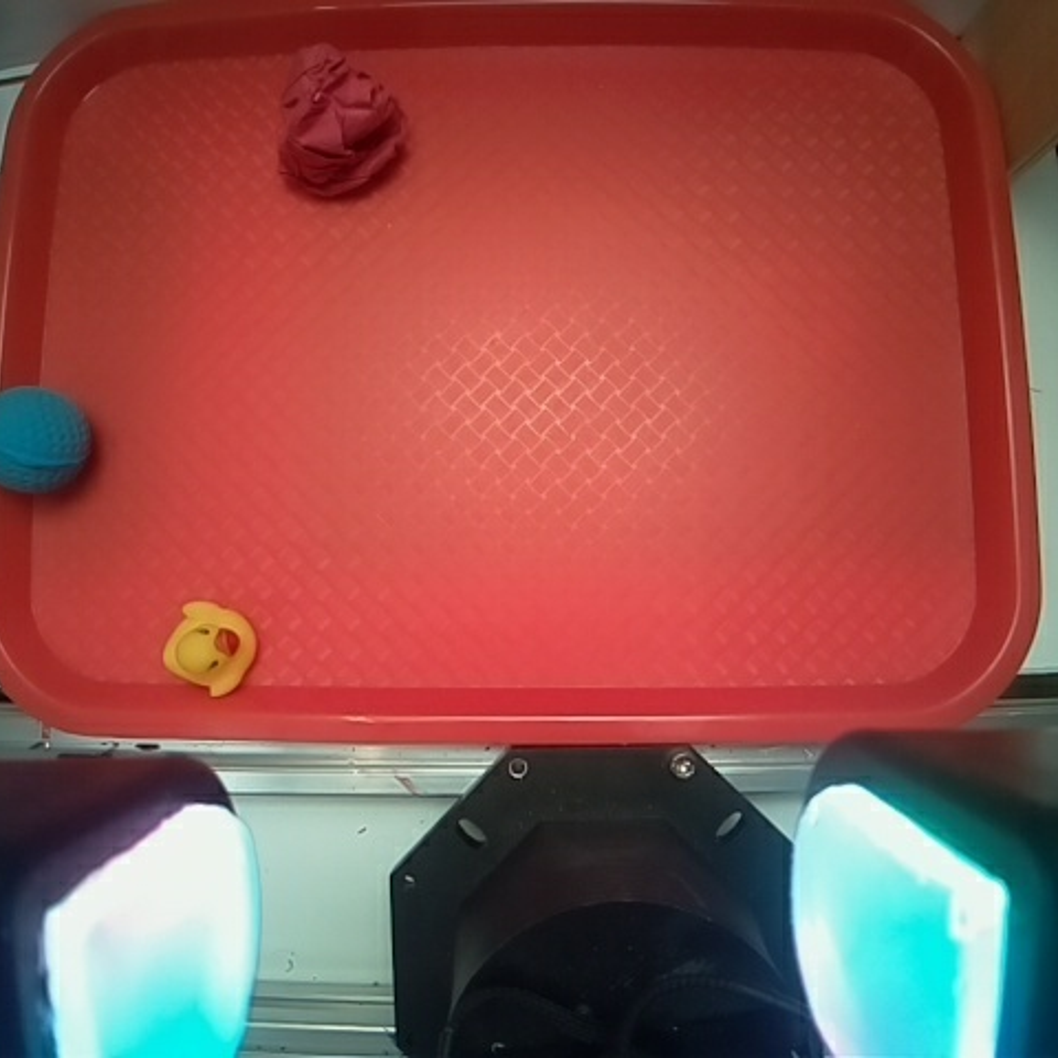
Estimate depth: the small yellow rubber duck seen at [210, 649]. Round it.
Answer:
Roughly 26 centimeters from the viewpoint.
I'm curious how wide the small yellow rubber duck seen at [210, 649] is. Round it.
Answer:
Close to 3 centimeters.
